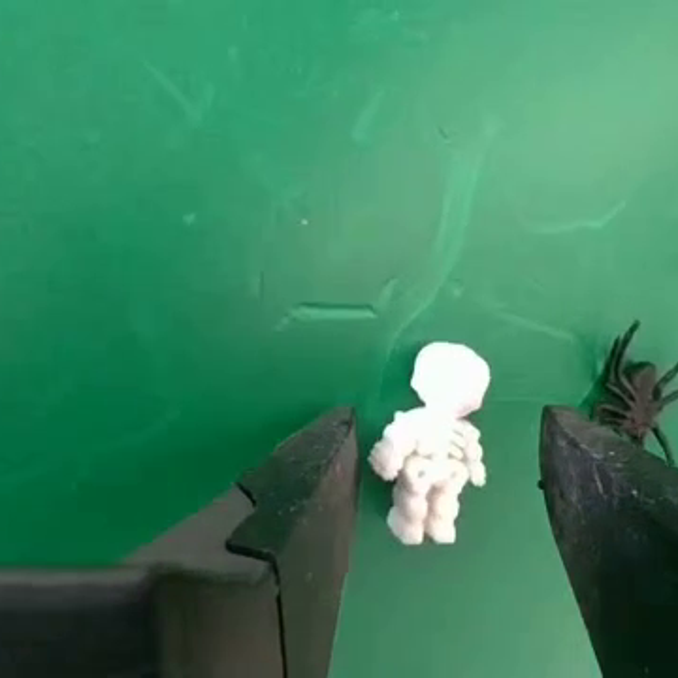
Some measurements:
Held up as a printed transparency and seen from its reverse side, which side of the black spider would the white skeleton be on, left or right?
right
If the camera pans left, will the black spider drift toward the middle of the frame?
no
